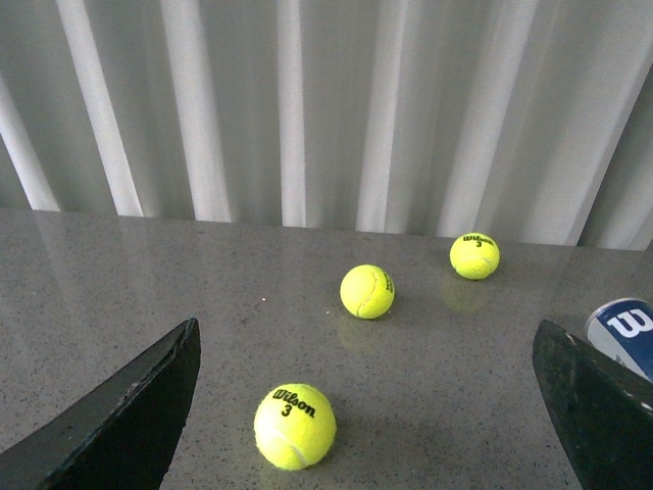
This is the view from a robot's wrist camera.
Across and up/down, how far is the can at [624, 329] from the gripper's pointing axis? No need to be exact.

Right 27 centimeters, down 18 centimeters.

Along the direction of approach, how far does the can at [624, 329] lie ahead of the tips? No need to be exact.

21 centimeters.

